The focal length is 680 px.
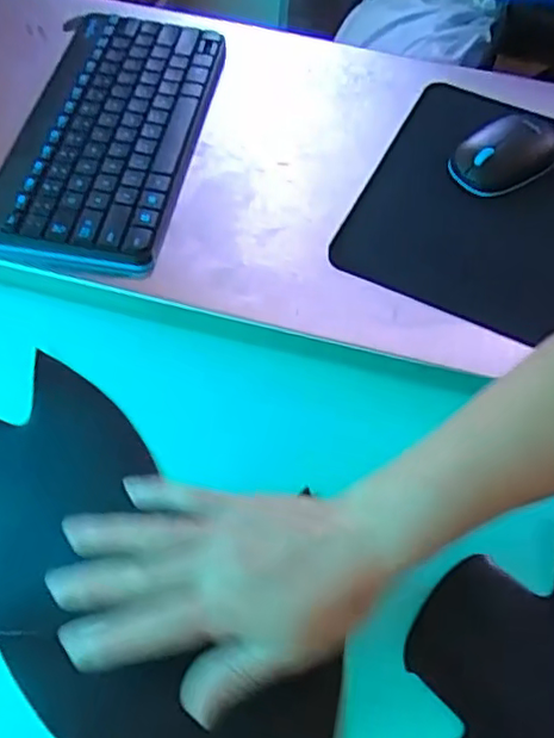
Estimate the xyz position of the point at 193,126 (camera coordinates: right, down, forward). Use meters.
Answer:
(-0.071, -0.206, 0.580)

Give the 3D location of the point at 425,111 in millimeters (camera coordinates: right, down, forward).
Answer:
(137, -237, 631)

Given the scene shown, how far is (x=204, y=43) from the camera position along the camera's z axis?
2.074 ft

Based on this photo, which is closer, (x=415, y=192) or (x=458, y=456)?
(x=458, y=456)

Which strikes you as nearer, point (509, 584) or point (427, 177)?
point (509, 584)

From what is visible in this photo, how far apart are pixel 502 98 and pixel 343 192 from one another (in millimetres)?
204

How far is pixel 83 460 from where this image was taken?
0.452 metres

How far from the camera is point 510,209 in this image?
566 millimetres

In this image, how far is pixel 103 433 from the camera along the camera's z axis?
0.465m

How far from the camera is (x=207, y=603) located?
0.352 meters

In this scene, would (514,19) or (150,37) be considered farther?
(514,19)

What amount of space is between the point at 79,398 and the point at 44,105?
26.3 cm

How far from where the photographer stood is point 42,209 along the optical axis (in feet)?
1.675

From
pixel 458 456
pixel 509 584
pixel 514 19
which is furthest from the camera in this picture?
pixel 514 19

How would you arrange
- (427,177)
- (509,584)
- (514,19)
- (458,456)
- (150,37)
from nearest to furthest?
(458,456) → (509,584) → (427,177) → (150,37) → (514,19)

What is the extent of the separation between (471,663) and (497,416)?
0.154 meters

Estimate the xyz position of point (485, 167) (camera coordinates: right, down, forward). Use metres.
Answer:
(0.170, -0.165, 0.561)

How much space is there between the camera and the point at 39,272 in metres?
0.511

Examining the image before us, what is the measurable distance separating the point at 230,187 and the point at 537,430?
0.321m

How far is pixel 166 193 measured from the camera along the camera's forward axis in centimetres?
52.6

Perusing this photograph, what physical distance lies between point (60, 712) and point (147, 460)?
0.506 feet

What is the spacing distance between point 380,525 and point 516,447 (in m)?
0.079

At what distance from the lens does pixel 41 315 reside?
1.701 ft
